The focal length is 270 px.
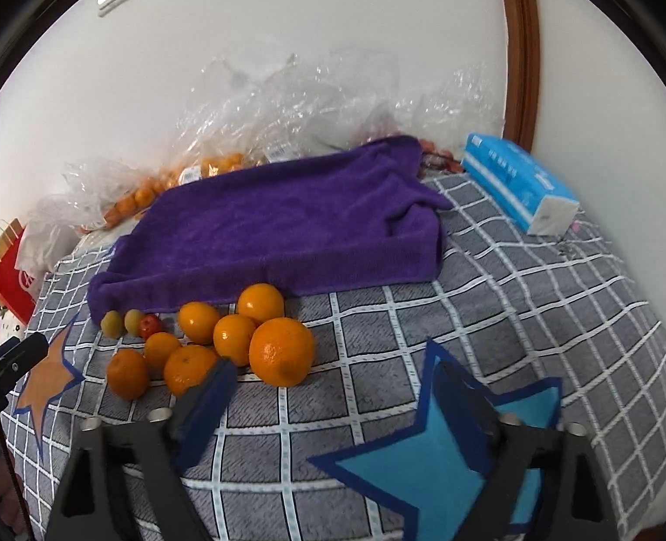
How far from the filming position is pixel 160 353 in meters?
0.16

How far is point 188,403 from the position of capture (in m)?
0.07

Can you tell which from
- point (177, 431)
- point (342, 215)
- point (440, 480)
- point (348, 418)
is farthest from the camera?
point (342, 215)

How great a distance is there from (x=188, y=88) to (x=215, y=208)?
284 millimetres

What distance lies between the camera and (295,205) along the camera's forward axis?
1.012ft

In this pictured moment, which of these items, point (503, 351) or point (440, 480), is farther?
point (503, 351)

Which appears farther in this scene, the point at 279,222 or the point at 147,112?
the point at 147,112

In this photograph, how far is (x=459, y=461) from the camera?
0.354ft

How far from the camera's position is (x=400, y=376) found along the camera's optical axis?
0.509 ft

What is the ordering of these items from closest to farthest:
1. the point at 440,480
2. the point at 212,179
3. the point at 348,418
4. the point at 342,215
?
the point at 440,480, the point at 348,418, the point at 342,215, the point at 212,179

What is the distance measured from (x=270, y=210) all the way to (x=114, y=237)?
0.981ft

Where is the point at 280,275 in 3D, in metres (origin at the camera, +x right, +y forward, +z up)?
(-0.040, 0.199, -0.003)

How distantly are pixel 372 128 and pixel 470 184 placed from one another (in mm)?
157

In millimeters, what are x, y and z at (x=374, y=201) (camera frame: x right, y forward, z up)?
(43, 271, 72)

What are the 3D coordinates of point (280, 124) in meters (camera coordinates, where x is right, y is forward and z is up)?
(-0.078, 0.354, 0.219)

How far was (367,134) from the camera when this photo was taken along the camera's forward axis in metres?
0.35

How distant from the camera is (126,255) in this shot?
243 mm

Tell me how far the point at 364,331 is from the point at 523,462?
142 millimetres

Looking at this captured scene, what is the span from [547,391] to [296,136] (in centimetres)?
40.2

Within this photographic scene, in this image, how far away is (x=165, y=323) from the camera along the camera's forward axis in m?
0.20

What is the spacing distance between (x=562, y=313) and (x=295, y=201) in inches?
12.01

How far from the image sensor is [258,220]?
0.971ft
